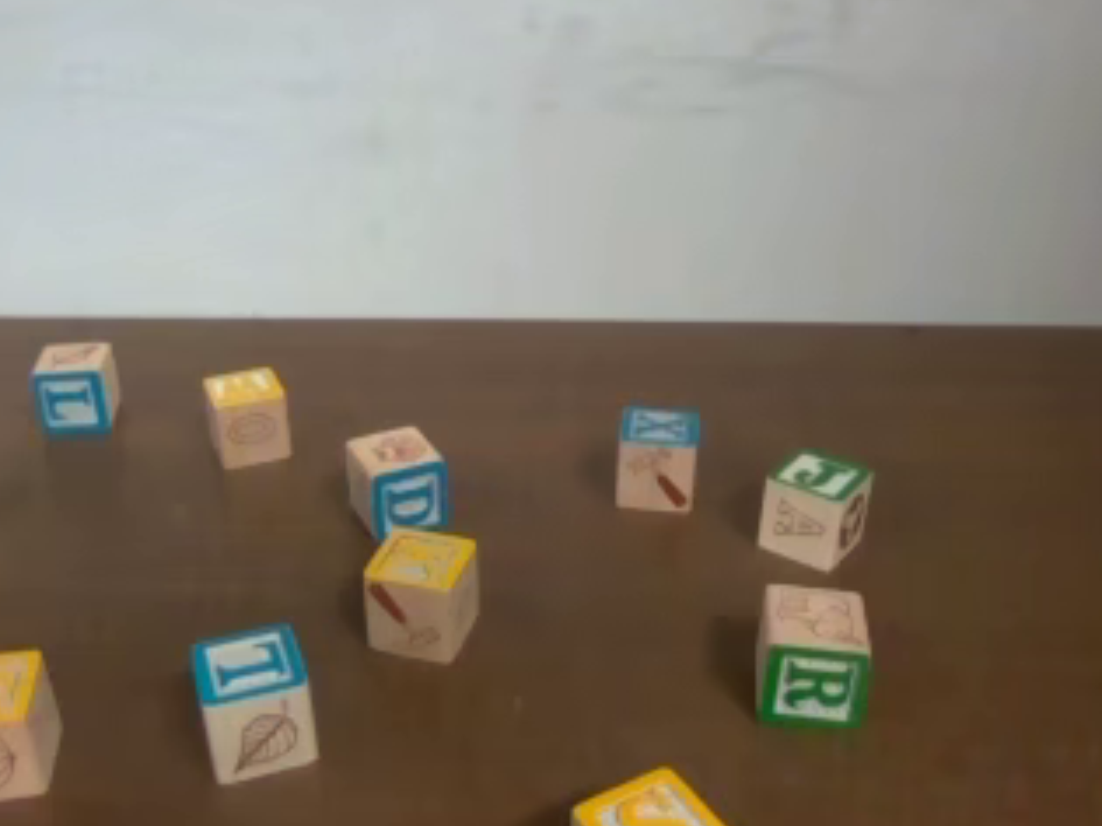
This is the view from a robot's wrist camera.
Before I go further, how long is the W-sided cube located at column 250, row 677? Tell me briefly.
Answer: About 1.6 inches.
If you measured straight from the green R-sided cube located at column 809, row 673 to the W-sided cube located at column 250, row 677 with a ruler, what would you get? Answer in a sentence.
Answer: The distance is about 6.4 inches.
the W-sided cube located at column 250, row 677, width
Tell me briefly.
Answer: Close to 1.1 inches.
Can I get the width of the green R-sided cube located at column 809, row 673? Tell me briefly.
Answer: Roughly 1.2 inches.
